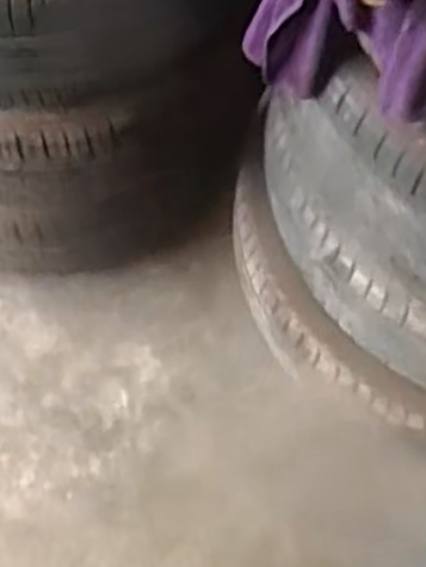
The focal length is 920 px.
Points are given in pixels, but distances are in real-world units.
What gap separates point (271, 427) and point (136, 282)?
296 mm

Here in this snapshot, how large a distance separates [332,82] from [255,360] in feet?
2.108

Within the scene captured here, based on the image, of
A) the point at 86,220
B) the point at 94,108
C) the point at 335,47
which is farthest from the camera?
the point at 86,220

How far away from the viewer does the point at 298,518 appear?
1.398 m

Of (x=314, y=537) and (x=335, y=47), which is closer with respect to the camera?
(x=335, y=47)

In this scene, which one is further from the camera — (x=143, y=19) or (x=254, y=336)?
(x=254, y=336)

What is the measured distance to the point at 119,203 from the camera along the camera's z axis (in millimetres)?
1330

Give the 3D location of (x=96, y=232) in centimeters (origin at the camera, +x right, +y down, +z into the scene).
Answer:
(-17.5, -7.5, 137.3)

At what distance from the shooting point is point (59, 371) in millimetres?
1395

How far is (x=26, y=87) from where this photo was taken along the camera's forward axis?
100.3 cm

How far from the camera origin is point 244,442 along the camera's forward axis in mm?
1432

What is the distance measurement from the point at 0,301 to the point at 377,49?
0.806 metres

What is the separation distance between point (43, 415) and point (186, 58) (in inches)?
24.25

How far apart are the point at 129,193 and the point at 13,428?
389 millimetres

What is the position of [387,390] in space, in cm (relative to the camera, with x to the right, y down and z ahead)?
(21.4, 12.9, 119.5)

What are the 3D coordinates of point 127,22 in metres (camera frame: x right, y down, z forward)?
(-0.089, -0.273, 0.934)

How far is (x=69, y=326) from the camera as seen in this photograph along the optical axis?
4.660 feet

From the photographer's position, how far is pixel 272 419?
1.427m

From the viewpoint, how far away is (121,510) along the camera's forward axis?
1.362 meters

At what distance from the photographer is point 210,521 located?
4.651 feet

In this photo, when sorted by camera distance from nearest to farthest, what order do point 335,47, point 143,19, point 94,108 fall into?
point 335,47, point 143,19, point 94,108

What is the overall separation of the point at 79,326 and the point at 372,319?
1.709ft

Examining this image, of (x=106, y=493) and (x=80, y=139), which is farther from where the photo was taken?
(x=106, y=493)
